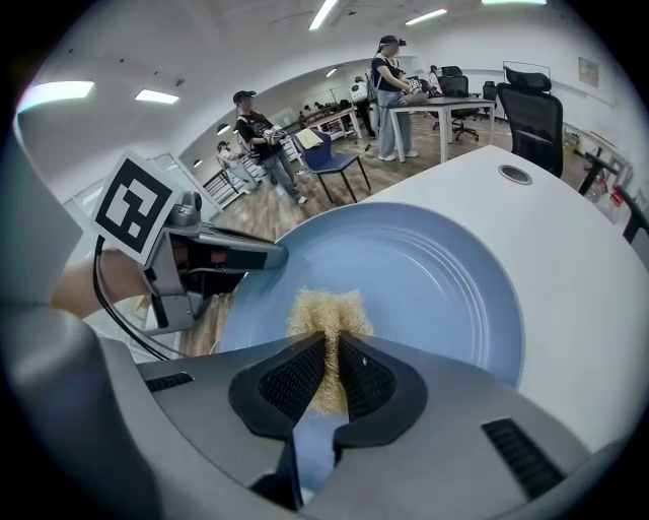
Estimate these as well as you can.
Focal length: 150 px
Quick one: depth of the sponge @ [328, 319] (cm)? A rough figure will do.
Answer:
Estimated at 11 centimeters.
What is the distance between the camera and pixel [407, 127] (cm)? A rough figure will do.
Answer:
Pixel [407, 127] sits about 148 centimeters away.
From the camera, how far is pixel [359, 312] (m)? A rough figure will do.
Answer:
About 0.11 meters from the camera.
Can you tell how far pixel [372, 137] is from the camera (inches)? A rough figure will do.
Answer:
Maybe 117 inches.
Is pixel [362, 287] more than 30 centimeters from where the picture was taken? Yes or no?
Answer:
no
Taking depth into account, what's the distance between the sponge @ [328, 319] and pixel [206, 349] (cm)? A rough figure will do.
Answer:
Roughly 201 centimeters in a straight line.
